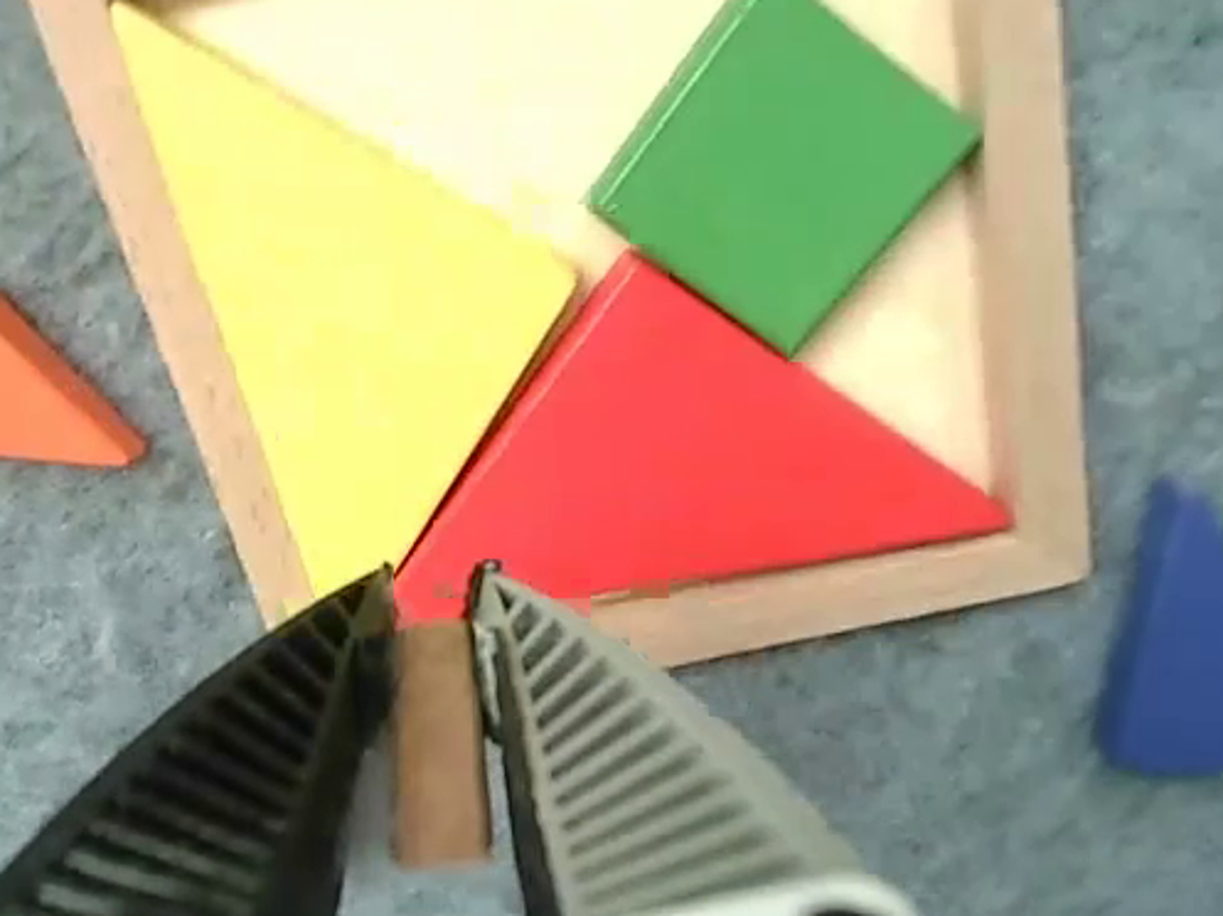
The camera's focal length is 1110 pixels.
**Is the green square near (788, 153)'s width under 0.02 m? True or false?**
false

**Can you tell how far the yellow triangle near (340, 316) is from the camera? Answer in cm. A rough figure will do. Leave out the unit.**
15

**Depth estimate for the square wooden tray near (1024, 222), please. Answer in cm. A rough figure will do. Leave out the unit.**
14

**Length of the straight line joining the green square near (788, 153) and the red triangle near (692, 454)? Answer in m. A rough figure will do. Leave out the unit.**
0.04

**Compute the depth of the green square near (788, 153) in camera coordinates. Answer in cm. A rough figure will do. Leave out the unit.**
14

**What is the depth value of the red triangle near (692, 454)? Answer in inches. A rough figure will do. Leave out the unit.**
6

